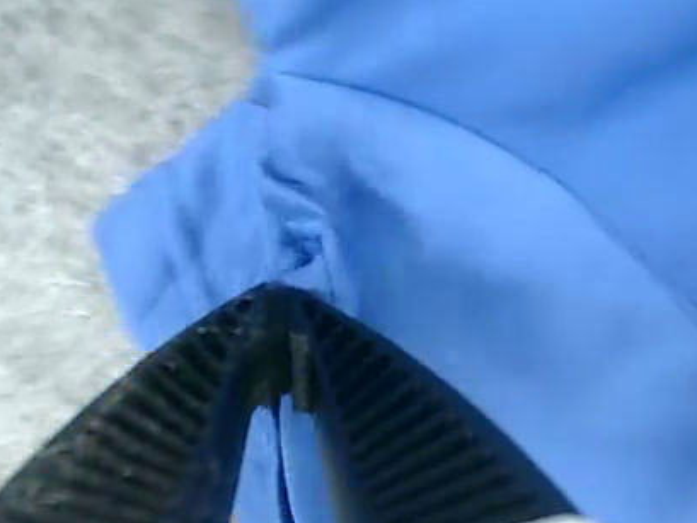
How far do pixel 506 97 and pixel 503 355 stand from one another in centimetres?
5.0

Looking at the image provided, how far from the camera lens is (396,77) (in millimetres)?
126

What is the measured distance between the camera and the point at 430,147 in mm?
131

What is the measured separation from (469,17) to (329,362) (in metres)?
0.06

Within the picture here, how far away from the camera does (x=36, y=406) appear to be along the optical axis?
163 millimetres

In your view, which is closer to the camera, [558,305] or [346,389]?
[346,389]

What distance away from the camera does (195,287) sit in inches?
5.56

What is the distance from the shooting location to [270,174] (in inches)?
5.18

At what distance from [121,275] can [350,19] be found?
0.06 meters

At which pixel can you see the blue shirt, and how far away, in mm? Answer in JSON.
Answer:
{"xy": [570, 113], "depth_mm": 128}

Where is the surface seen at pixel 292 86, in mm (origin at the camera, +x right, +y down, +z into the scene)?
(-9, -29, 125)

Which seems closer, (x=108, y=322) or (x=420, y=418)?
(x=420, y=418)

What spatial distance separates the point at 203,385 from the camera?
0.349 feet

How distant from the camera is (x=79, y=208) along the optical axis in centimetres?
14.0

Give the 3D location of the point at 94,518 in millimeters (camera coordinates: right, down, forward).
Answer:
(-27, 27, 85)

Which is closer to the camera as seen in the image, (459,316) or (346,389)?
(346,389)

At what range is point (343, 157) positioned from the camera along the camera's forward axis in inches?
5.15

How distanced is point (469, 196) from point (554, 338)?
0.03m
